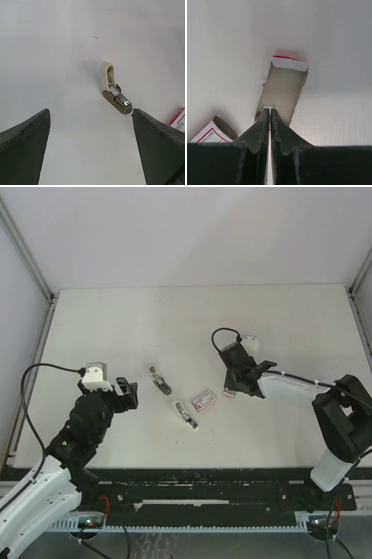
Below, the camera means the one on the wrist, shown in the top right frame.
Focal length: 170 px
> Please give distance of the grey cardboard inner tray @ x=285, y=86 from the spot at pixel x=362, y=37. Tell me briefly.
It comes to 0.086 meters.
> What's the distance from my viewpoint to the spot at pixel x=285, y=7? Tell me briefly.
It's about 0.160 meters away.
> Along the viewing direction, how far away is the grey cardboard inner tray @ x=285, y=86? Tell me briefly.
Roughly 0.170 meters from the viewpoint.
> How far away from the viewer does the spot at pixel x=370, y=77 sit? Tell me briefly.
About 0.165 meters.
